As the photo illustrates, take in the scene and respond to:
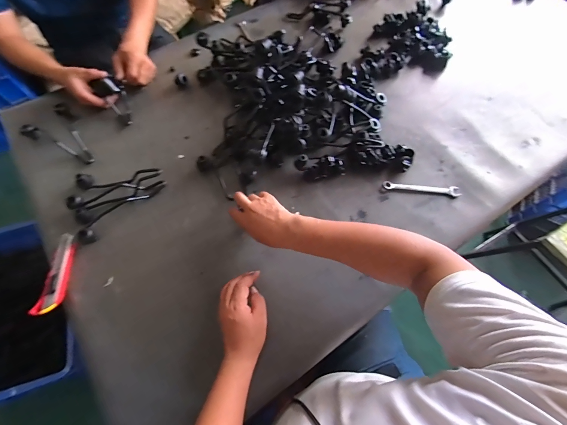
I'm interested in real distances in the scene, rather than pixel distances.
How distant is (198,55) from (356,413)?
3.027ft

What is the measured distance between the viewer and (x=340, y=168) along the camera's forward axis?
2.103 ft

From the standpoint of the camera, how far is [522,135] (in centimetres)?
78.2

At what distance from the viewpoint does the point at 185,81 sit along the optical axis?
2.444 feet

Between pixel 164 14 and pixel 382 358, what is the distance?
1.840 m

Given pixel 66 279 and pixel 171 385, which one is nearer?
pixel 171 385

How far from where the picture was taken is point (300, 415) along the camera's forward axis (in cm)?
40.5

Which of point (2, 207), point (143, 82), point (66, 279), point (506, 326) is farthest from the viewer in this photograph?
point (2, 207)

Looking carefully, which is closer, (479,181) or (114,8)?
(479,181)

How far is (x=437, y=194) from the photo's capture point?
0.648 m

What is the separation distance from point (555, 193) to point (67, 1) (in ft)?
6.244

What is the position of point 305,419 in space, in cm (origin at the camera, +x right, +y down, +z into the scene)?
(3.0, 28.6, 38.2)

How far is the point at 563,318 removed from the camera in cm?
121.9

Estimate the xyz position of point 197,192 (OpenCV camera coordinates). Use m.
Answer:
(-0.194, -0.046, 0.628)

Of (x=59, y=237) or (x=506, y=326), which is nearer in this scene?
(x=506, y=326)

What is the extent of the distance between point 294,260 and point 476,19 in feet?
4.582

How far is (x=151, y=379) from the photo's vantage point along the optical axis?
46.9cm

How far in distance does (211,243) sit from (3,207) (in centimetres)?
178.8

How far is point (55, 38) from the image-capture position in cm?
90.0

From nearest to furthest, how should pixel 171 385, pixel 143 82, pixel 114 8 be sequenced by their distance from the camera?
pixel 171 385, pixel 143 82, pixel 114 8

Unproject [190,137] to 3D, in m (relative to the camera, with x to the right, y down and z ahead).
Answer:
(-0.230, -0.186, 0.690)

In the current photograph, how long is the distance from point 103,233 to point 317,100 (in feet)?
1.736

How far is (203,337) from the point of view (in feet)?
1.705
